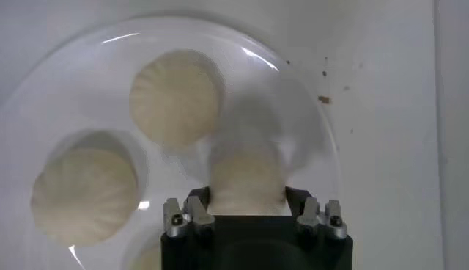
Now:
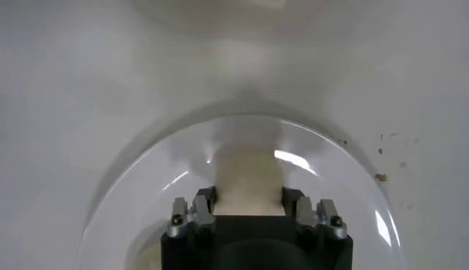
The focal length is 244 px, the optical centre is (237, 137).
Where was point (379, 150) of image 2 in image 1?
[324, 73]
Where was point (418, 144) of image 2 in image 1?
[363, 69]
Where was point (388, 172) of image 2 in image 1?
[331, 94]
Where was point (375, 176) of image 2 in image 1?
[318, 98]
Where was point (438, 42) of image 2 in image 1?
out of view
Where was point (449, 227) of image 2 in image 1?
[391, 151]
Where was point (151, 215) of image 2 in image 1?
[75, 124]
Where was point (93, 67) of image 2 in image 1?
out of view
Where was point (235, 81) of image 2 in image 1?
out of view
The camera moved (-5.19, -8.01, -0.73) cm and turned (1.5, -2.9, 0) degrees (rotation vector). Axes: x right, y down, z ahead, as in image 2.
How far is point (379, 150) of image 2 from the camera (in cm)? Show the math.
Same point in image 1: (324, 73)
Lens distortion: small
With the camera's turn undone = (324, 73) rotated by (-1.5, 2.9, 0) degrees = (338, 79)
Disparity in y = 79 - 150 = -71 px
Pixels from centre = 79 - 137 = -58 px
Depth = (focal length · move down - pixels from centre · move ahead) / disparity = (244 · (-8.01) - (-58) · (-0.73)) / (-71) = (-1954.44 - 42.34) / (-71) = -1996.78 / (-71) = 28.1 cm
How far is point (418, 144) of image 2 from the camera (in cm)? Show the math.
Same point in image 1: (363, 69)
Lens distortion: small
With the camera's turn undone = (363, 69) rotated by (-1.5, 2.9, 0) degrees = (378, 74)
Disparity in y = 74 - 144 = -70 px
Pixels from centre = 74 - 137 = -63 px
Depth = (focal length · move down - pixels from centre · move ahead) / disparity = (244 · (-8.01) - (-63) · (-0.73)) / (-70) = (-1954.44 - 45.99) / (-70) = -2000.43 / (-70) = 28.6 cm
